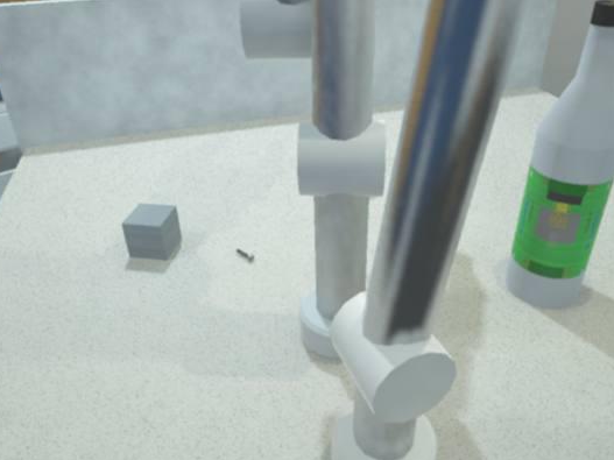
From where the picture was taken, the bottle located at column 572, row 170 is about 48.2 centimeters away.
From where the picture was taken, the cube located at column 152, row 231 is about 63.8 centimeters away.
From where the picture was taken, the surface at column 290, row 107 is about 106.3 centimeters away.
